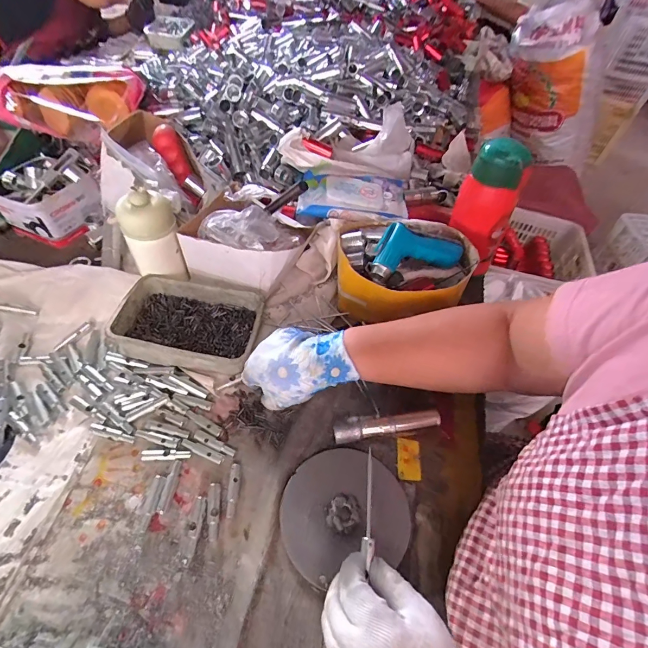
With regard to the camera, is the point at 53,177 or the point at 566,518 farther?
the point at 53,177

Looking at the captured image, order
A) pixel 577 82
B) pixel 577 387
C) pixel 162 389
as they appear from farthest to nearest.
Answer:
pixel 577 82 → pixel 162 389 → pixel 577 387

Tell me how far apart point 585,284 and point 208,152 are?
1.970 feet

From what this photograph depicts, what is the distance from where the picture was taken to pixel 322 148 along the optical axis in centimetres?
62.9

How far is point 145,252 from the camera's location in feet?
1.646

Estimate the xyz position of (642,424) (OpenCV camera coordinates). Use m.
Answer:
(0.186, 0.059, 0.211)

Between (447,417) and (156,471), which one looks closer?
(156,471)

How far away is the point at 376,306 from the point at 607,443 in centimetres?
29.4

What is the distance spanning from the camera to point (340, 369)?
0.365 metres

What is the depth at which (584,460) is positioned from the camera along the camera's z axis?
236 mm

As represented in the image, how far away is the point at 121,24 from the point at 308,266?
1457 millimetres

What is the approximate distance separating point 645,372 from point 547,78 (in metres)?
2.696

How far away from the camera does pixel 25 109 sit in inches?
21.98

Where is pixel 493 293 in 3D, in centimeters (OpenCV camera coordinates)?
(42.5, -7.7, 90.7)

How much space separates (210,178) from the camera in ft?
1.997

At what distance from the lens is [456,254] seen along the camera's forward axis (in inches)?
19.70

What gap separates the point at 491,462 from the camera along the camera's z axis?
0.430m

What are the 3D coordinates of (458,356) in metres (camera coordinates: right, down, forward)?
(0.139, 0.034, 0.371)

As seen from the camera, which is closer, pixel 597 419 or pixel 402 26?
pixel 597 419

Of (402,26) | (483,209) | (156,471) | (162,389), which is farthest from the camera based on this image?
(402,26)

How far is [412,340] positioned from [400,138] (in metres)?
0.471

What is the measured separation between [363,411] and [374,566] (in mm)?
171

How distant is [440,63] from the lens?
1.325 meters
